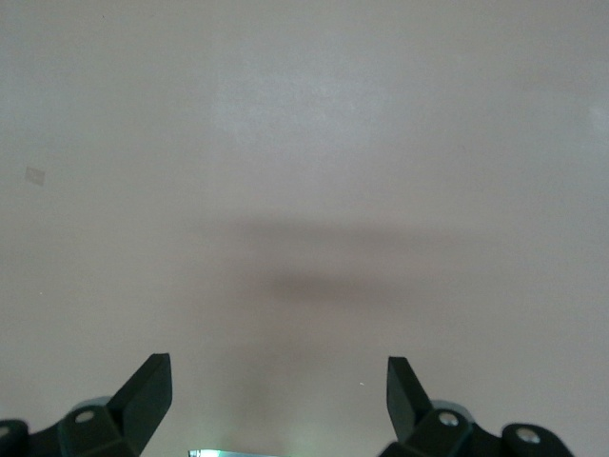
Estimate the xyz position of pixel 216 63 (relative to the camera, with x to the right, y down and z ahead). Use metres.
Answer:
(-0.131, -0.241, 0.529)

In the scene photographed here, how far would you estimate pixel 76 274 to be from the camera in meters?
0.599

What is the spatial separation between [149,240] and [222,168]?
6.50 inches

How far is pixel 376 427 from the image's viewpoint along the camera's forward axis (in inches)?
25.11

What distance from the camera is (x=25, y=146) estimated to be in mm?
561

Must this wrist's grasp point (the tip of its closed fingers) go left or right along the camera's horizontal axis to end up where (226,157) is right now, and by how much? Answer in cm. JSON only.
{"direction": "left", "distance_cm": 11.0}

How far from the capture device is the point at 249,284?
1.945 ft

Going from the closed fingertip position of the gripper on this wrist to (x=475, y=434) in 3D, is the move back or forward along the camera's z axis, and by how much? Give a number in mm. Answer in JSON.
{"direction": "back", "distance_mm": 62}

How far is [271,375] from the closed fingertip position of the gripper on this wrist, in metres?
0.499

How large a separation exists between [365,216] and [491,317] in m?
0.265

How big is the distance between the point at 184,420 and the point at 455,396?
0.473 metres

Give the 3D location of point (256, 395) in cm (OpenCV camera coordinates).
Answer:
(-8.7, 28.6, 63.2)

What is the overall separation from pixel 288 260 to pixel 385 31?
36.2 centimetres

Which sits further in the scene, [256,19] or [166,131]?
[166,131]

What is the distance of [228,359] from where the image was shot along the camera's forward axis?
620 mm

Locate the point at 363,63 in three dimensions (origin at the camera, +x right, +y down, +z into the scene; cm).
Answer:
(8.0, -23.8, 52.3)

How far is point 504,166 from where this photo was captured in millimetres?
545

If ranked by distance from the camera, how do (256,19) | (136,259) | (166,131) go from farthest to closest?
(136,259), (166,131), (256,19)

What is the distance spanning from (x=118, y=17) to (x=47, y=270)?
1.346 feet

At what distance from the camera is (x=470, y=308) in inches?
23.22

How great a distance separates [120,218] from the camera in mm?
579

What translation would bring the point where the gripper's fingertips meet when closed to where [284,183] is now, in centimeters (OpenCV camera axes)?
(-2.4, -13.1, 39.6)

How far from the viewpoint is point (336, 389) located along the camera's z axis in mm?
626

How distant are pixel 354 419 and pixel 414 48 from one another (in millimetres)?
602

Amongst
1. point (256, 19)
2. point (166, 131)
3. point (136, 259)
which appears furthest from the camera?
point (136, 259)

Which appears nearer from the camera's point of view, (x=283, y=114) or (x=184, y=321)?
(x=283, y=114)
